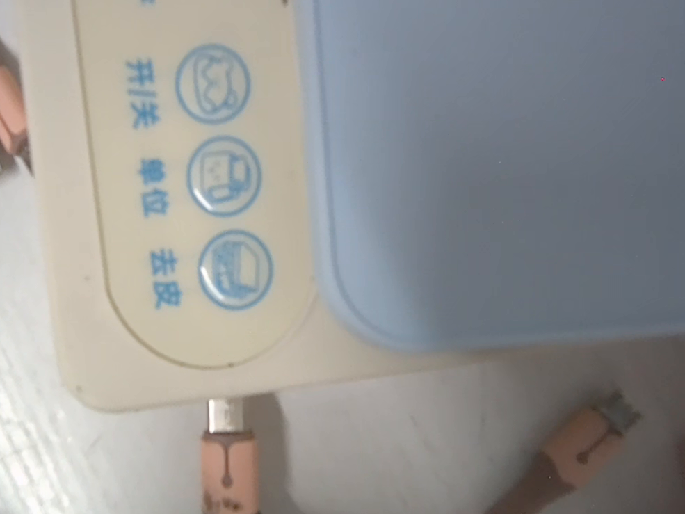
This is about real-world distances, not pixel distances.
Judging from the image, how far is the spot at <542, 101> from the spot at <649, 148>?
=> Somewhere around 17 millimeters.
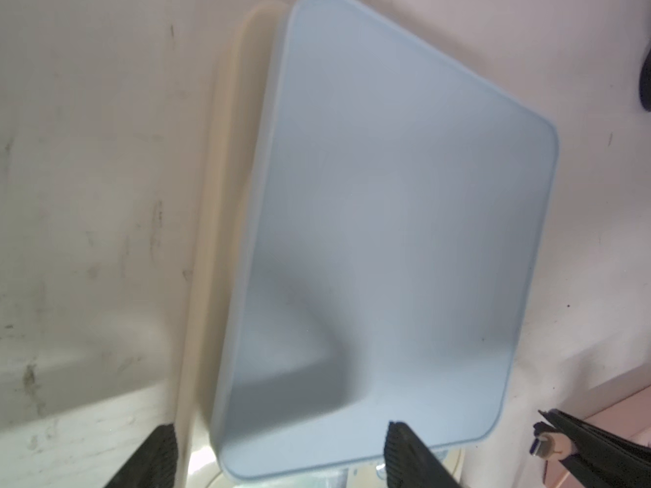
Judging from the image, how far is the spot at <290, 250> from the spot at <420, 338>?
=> Somewhere around 60 millimeters.
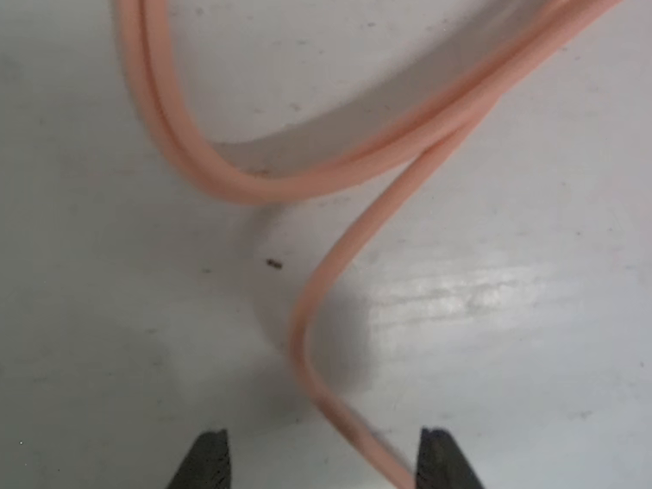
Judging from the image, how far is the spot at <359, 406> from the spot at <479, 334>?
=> Somewhere around 28 millimeters.
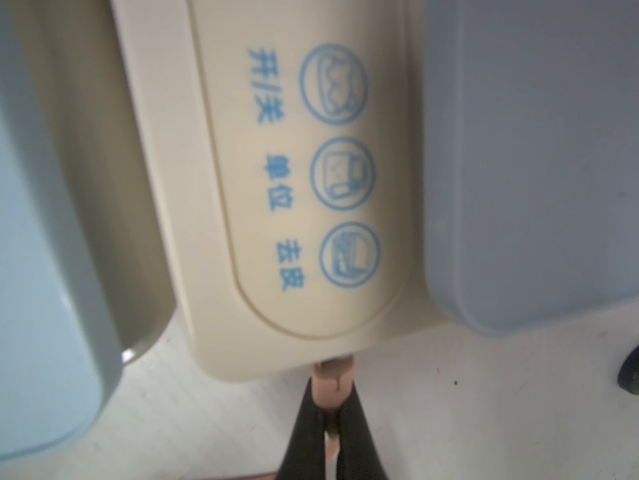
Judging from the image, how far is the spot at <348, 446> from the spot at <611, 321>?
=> Somewhere around 190 millimeters.
